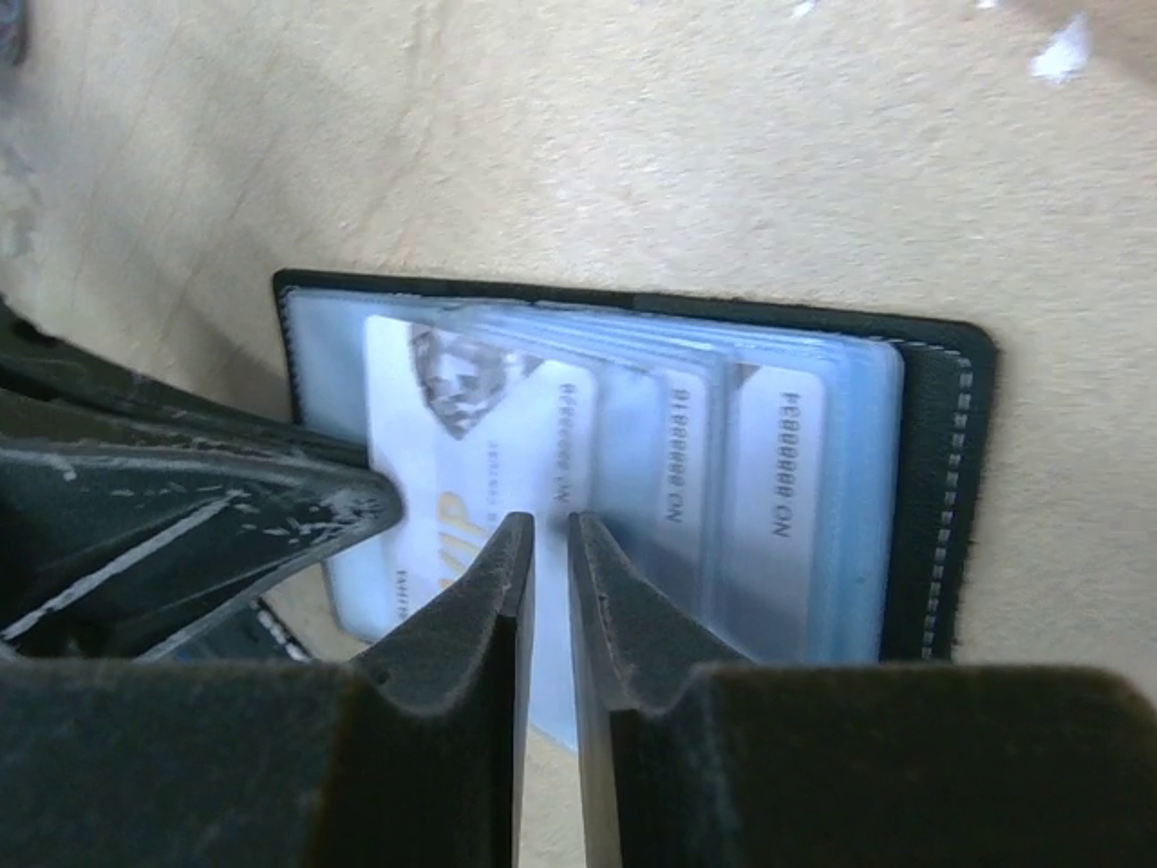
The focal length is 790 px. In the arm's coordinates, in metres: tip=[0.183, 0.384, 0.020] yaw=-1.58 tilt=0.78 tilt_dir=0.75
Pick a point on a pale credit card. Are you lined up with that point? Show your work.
Pale credit card: pixel (479, 405)
Going straight down, the gripper lands at: (567, 517)
Error right in the image: about -0.020 m
Error up in the image: about 0.019 m
Image right, in the arm's axes = (cos(yaw), sin(yaw)) = (cos(-1.58), sin(-1.58)) = (-0.009, -1.000)
Image up, in the arm's axes = (-sin(yaw), cos(yaw)) = (1.000, -0.009)
Move = error right * image right + error up * image up = -0.020 * (-0.009, -1.000) + 0.019 * (1.000, -0.009) = (0.019, 0.020) m
New position = tip + move = (0.183, 0.384) + (0.019, 0.020) = (0.202, 0.404) m
Length of the move = sqrt(0.019^2 + 0.020^2) = 0.028 m
Lined up (within 0.02 m)? 0.028 >= 0.02, so no
